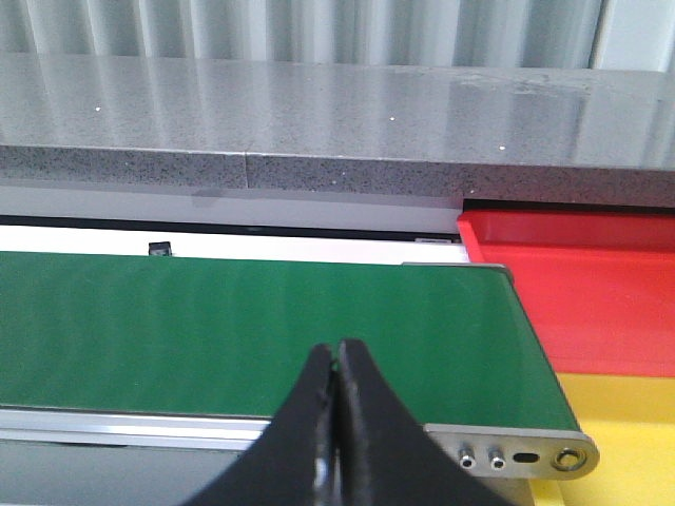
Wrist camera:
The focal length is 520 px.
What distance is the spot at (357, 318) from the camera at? ~32 centimetres
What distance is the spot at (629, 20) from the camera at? ~92 centimetres
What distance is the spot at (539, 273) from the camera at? ~50 centimetres
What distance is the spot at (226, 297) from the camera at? ~34 centimetres
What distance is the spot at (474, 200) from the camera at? ~54 centimetres
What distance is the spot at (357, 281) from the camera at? ~36 centimetres
